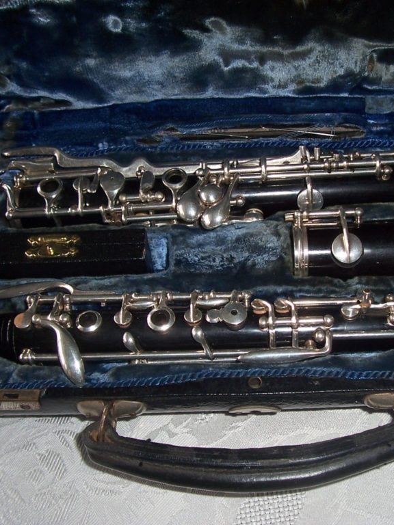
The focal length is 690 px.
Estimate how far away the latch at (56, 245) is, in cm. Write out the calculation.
Edge pixels: (26, 241), (80, 241)
Actual size ≈ 2.6 cm
Size in the image = 80 - 26 = 54 px
Distance from the camera = focal length × actual size / size in the image = 690 × 2.6 / 54 = 33.2 cm
